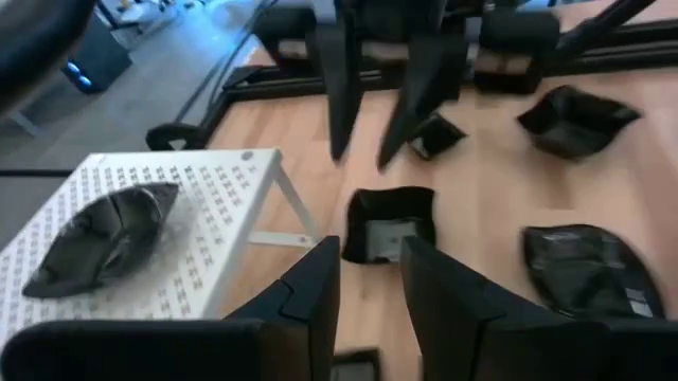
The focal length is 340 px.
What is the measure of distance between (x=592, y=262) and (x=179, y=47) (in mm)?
3599

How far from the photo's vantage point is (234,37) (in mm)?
2947

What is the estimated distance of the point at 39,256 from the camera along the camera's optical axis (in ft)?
0.869

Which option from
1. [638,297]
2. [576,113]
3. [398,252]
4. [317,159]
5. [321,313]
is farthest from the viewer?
[317,159]

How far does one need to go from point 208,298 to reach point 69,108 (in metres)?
3.540

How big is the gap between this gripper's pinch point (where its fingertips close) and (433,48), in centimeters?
13.6

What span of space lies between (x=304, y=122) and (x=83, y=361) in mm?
503

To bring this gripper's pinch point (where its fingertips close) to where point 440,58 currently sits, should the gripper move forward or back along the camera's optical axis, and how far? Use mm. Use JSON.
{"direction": "forward", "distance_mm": 82}

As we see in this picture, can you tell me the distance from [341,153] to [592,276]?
221 mm

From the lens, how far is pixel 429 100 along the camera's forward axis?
0.208 m

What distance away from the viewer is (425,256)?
0.088 m

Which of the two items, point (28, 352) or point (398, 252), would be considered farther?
point (398, 252)

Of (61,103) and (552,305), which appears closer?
(552,305)

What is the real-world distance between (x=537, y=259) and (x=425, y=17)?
0.214 m

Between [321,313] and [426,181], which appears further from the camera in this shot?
[426,181]

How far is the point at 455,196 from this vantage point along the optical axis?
0.369 metres

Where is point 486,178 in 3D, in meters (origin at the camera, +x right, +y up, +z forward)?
(0.159, 0.017, 0.374)

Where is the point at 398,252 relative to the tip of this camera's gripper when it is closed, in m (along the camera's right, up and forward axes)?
(0.047, -0.040, 0.234)

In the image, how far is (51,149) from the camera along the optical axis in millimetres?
2471

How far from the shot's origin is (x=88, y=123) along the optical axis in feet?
8.479

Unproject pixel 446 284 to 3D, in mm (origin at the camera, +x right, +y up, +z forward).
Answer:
(22, -19, 73)

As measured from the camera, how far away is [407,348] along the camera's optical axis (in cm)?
28.6

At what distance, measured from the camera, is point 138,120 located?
2430mm

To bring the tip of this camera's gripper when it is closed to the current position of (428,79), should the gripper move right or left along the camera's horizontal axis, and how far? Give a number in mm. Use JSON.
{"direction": "right", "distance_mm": 40}

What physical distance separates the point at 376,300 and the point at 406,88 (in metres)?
0.200

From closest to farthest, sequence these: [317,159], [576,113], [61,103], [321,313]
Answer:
[321,313], [576,113], [317,159], [61,103]

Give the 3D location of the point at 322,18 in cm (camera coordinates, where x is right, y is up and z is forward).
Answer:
(-1.2, 11.1, 21.7)
